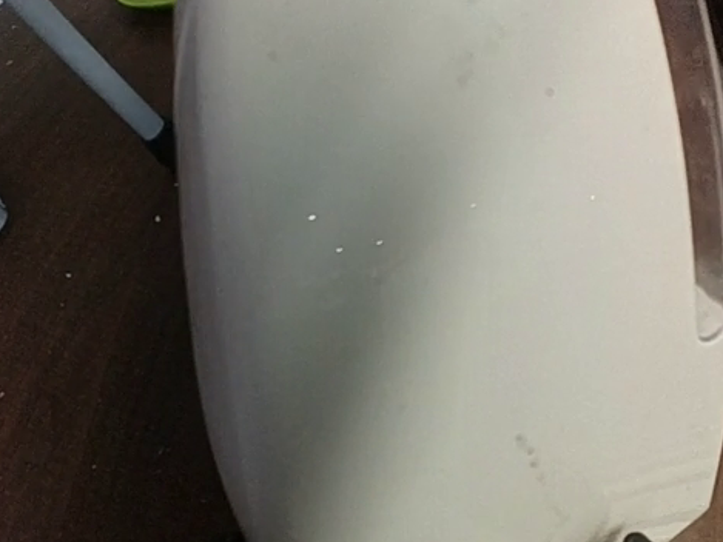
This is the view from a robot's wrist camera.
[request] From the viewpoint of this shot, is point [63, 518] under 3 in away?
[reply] No
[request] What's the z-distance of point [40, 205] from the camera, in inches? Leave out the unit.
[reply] 10.1
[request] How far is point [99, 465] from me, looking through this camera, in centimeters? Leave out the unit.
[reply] 17.6
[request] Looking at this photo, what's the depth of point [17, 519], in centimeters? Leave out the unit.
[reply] 16.5
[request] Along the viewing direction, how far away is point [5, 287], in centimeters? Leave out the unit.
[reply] 22.9
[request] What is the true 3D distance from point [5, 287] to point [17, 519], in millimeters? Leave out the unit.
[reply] 119
